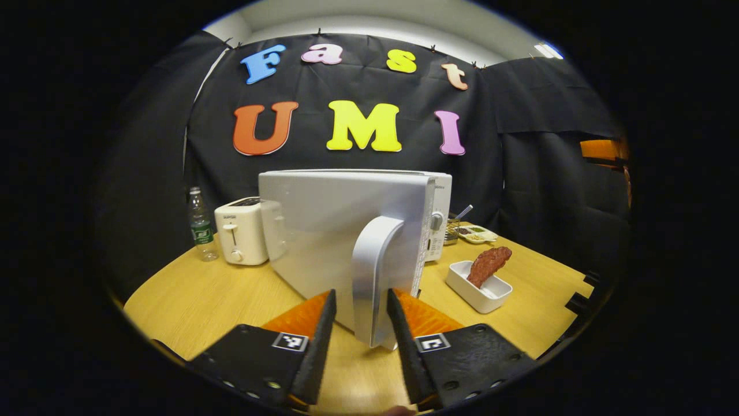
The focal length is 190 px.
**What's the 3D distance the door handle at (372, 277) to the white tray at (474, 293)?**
The distance is about 25.4cm.

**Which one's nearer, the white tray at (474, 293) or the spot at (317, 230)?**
Should be the spot at (317, 230).

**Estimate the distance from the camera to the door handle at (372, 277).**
Approximately 11.1cm.

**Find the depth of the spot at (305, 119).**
68.0cm from the camera.

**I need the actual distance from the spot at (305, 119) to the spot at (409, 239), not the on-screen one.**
roughly 78.9cm

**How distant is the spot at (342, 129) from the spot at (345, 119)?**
About 5.4cm apart.

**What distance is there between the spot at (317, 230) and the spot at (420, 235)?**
Estimated: 10.7cm.

